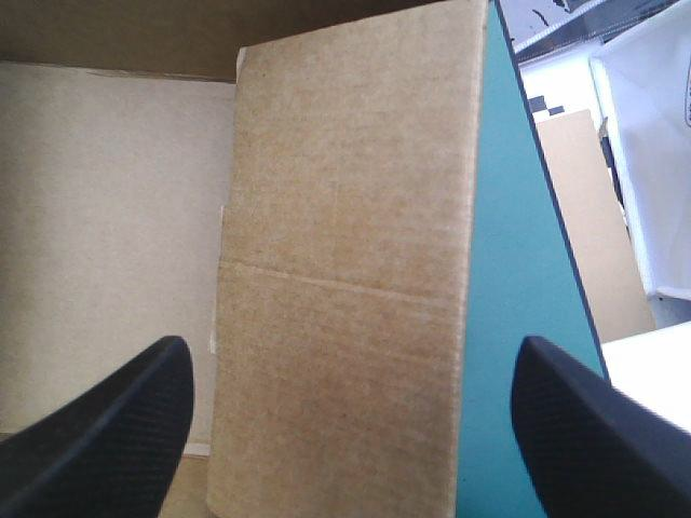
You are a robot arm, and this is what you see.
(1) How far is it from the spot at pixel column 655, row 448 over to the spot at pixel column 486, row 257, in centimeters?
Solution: Around 18.1 cm.
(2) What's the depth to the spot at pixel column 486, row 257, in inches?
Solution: It's about 10.0 in away.
